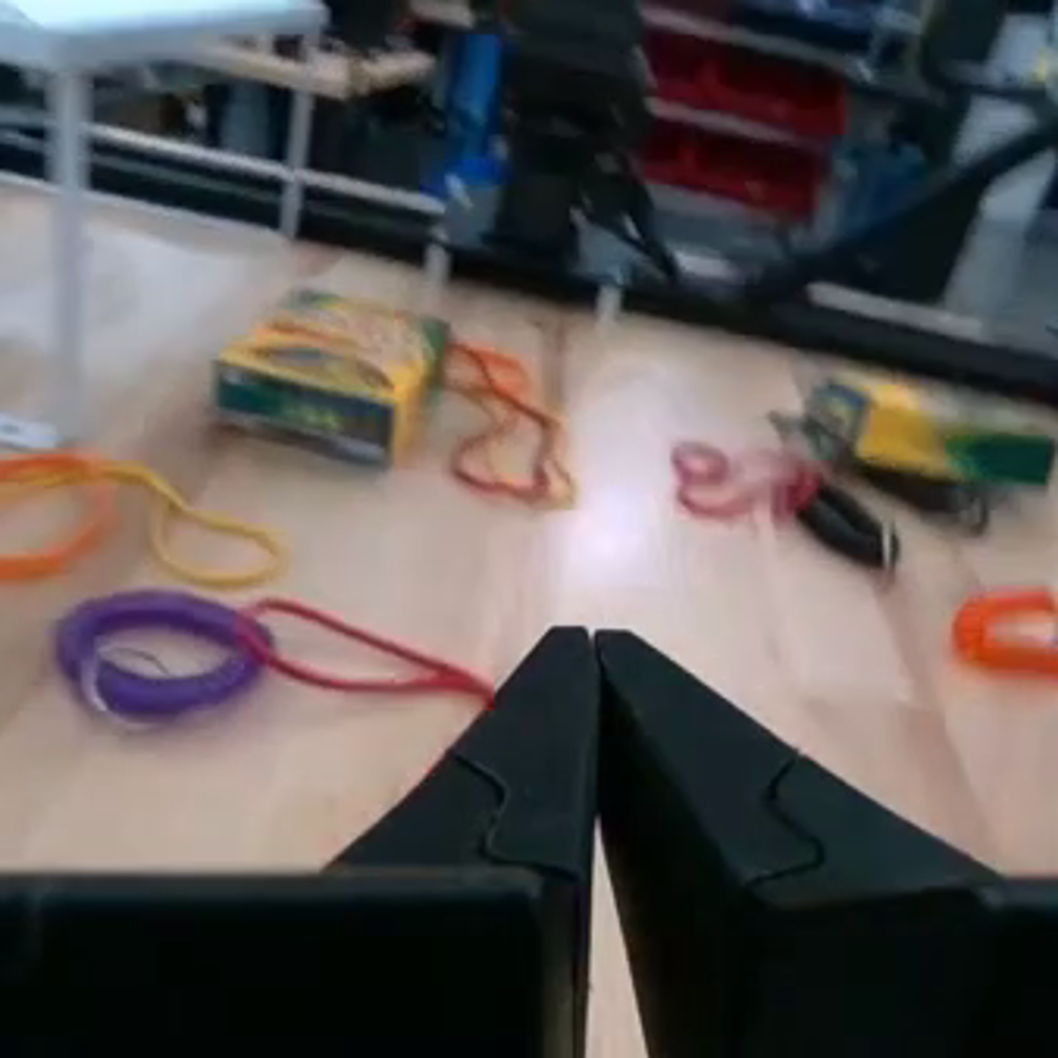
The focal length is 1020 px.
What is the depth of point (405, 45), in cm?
225.5
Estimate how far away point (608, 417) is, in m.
0.481
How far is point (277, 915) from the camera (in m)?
0.035
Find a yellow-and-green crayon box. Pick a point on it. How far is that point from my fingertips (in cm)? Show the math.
Where the fingertips would meet: pixel (597, 684), depth ≈ 11.0 cm
Yellow-and-green crayon box: pixel (937, 433), depth ≈ 46.2 cm
Ahead = object depth - fingertip depth = 46.2 - 11.0 = 35.2 cm
Right of the fingertips ≈ 18.8 cm
Down from the fingertips ≈ -5.3 cm
Total distance = √(ahead² + right² + down²) = √(35.2² + 18.8² + (-5.3)²) = 40.3 cm
